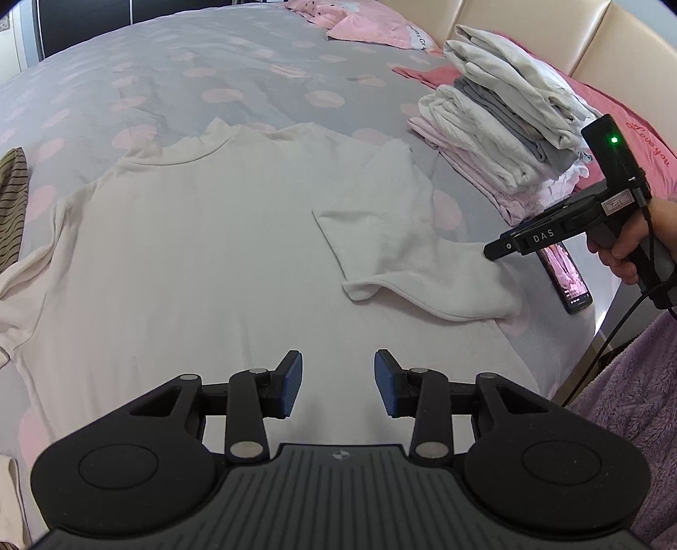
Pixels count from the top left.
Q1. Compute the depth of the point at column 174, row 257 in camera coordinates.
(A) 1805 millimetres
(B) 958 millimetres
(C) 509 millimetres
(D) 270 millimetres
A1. (D)

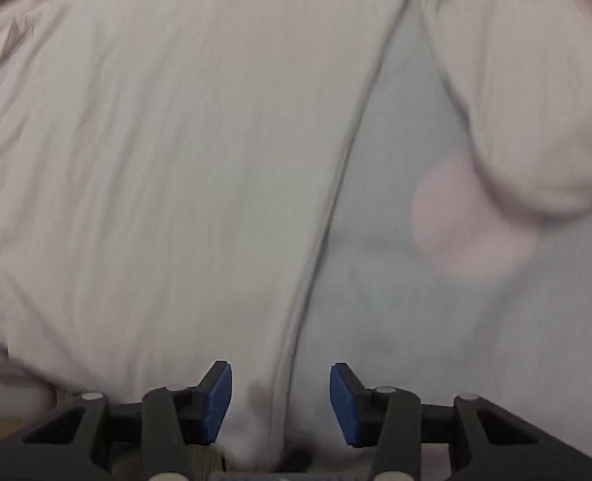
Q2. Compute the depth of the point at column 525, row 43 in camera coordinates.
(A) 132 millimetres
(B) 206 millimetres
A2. (B)

